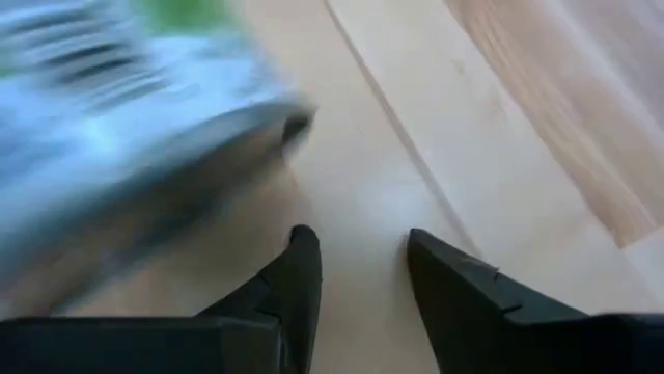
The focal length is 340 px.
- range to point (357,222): 108 millimetres
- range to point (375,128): 117 millimetres
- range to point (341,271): 104 millimetres
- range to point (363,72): 122 millimetres
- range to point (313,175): 112 millimetres
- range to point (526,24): 130 millimetres
